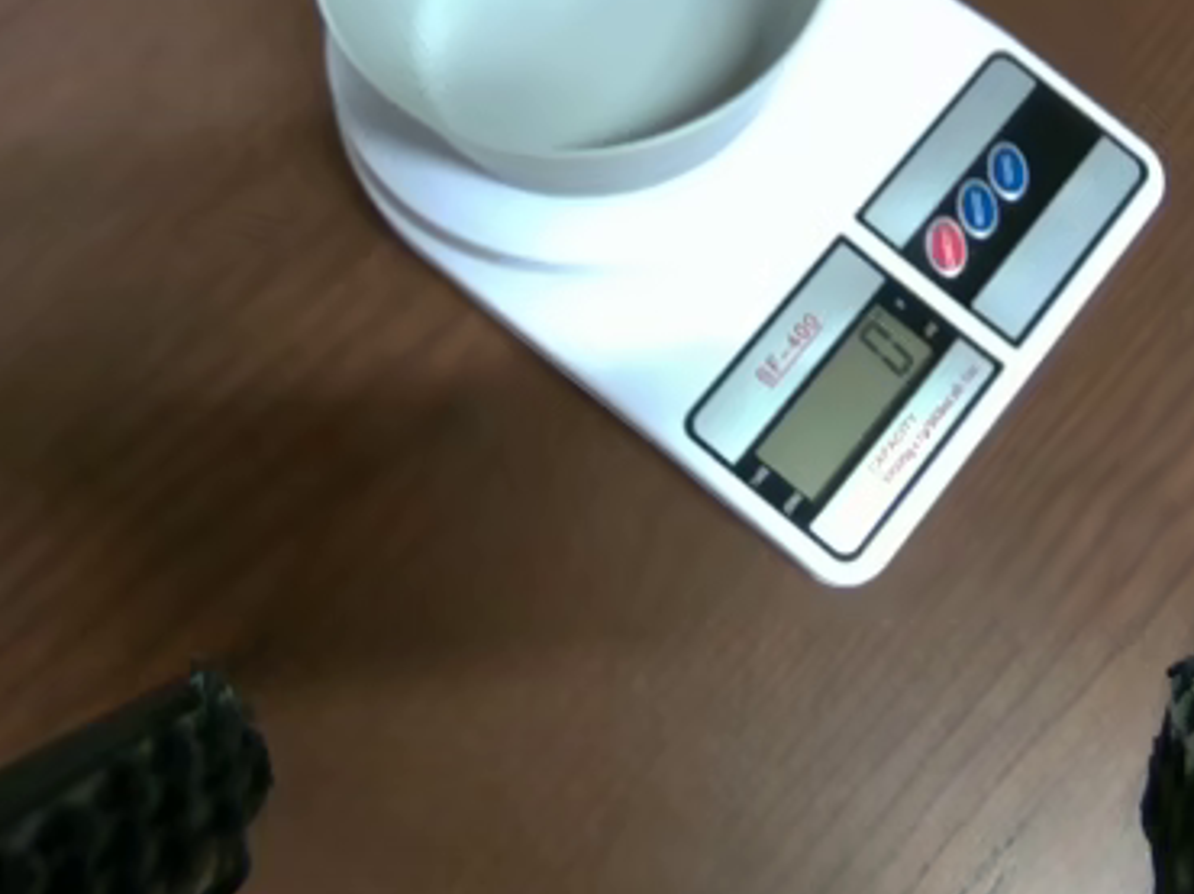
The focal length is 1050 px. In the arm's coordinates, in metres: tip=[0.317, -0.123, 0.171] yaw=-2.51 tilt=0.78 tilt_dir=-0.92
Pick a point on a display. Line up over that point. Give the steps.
Display: at (869, 375)
Going straight down, the gripper lands at: (725, 731)
Gap right in the image ≈ 0.037 m
Gap up in the image ≈ 0.088 m
Image right, in the arm's axes = (cos(yaw), sin(yaw)) = (cos(-2.51), sin(-2.51)) = (-0.807, -0.590)
Image up, in the arm's axes = (-sin(yaw), cos(yaw)) = (0.590, -0.807)
Move = gap right · image right + gap up · image up = 0.037 · (-0.807, -0.590) + 0.088 · (0.590, -0.807) = (0.022, -0.093) m
New position = tip + move = (0.317, -0.123) + (0.022, -0.093) = (0.339, -0.216) m
Length of the move = √(0.022² + (-0.093)²) = 0.096 m
Lined up before moving (within 0.02 m)? 0.096 ≥ 0.02, so no
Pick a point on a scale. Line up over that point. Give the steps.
Scale: at (805, 304)
Going straight down, the gripper lands at: (725, 731)
Gap right in the image ≈ 0.020 m
Gap up in the image ≈ 0.105 m
Image right, in the arm's axes = (cos(yaw), sin(yaw)) = (cos(-2.51), sin(-2.51)) = (-0.807, -0.590)
Image up, in the arm's axes = (-sin(yaw), cos(yaw)) = (0.590, -0.807)
Move = gap right · image right + gap up · image up = 0.020 · (-0.807, -0.590) + 0.105 · (0.590, -0.807) = (0.046, -0.097) m
New position = tip + move = (0.317, -0.123) + (0.046, -0.097) = (0.363, -0.220) m
Length of the move = √(0.046² + (-0.097)²) = 0.107 m
Lined up before moving (within 0.02 m)? 0.107 ≥ 0.02, so no
